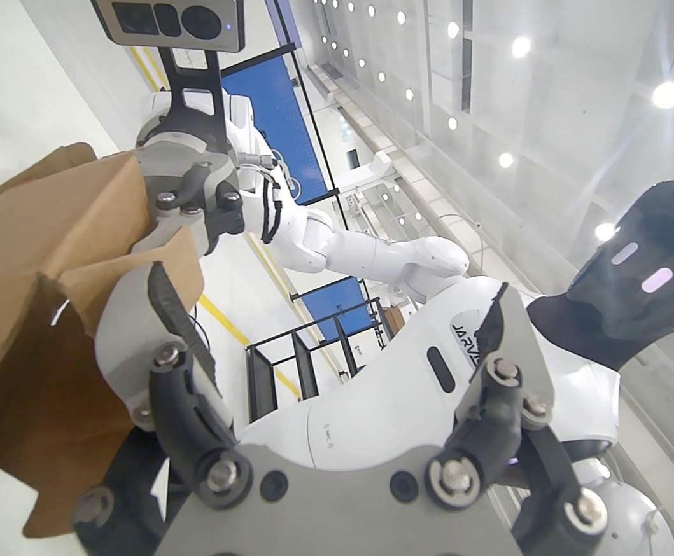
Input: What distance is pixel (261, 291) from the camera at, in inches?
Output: approx. 126.7 in
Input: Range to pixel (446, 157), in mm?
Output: approx. 5283 mm
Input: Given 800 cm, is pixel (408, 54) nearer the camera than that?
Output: yes
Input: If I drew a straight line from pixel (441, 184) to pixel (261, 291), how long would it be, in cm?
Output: approx. 424.8 cm
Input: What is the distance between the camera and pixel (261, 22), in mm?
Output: approx. 2306 mm
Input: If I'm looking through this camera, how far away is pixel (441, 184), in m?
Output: approx. 5.764 m
